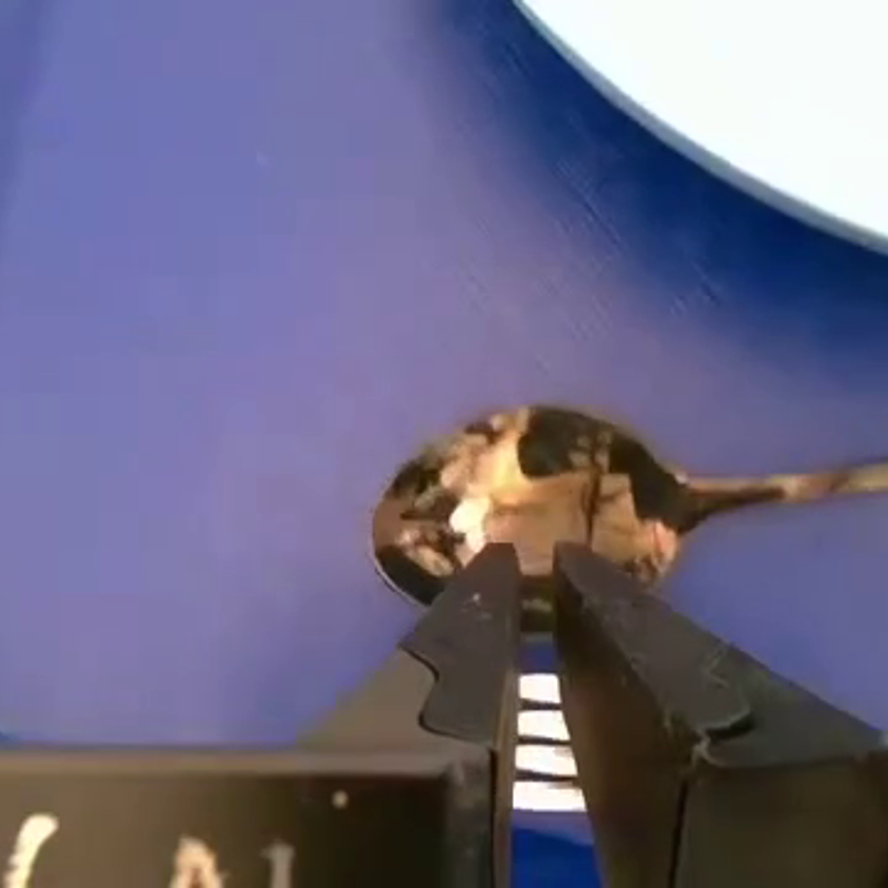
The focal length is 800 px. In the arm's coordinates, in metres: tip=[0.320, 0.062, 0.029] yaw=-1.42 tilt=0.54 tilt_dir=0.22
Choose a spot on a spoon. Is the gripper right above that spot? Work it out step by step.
Spoon: pixel (543, 477)
Going straight down, the gripper lands at: (526, 595)
Error right in the image ≈ 0.003 m
Error up in the image ≈ 0.021 m
Image right, in the arm's axes = (cos(yaw), sin(yaw)) = (cos(-1.42), sin(-1.42)) = (0.150, -0.989)
Image up, in the arm's axes = (-sin(yaw), cos(yaw)) = (0.989, 0.150)
Move = error right × image right + error up × image up = 0.003 × (0.150, -0.989) + 0.021 × (0.989, 0.150) = (0.021, 0.000) m
Target = tip + move = (0.320, 0.062) + (0.021, 0.000) = (0.341, 0.062) m
Distance to move = √(0.021² + 0.000²) = 0.021 m
Lined up (within 0.02 m)? 0.021 ≥ 0.02, so no
